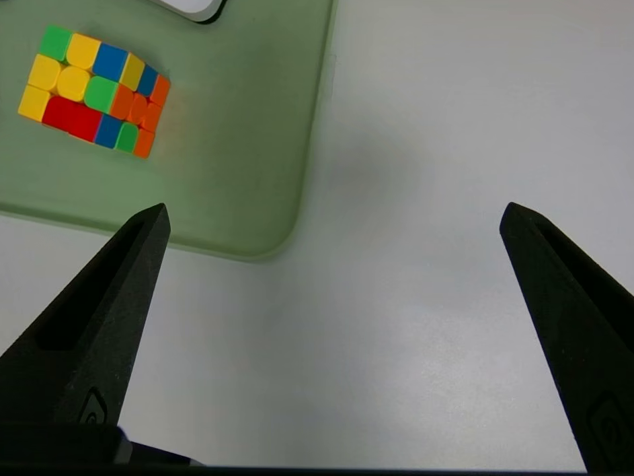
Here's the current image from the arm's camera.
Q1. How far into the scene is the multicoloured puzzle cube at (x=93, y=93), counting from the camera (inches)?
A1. 9.6

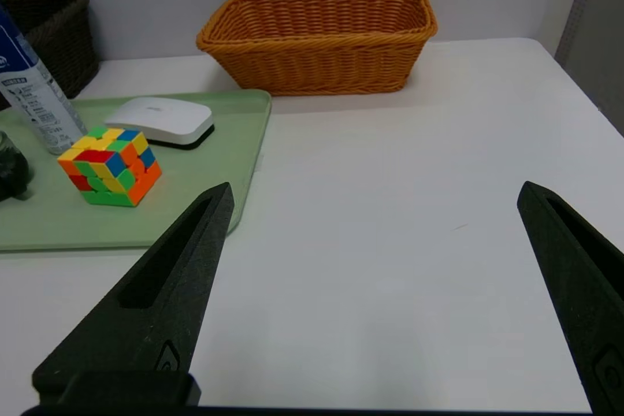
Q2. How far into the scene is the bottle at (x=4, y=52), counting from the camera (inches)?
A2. 14.4

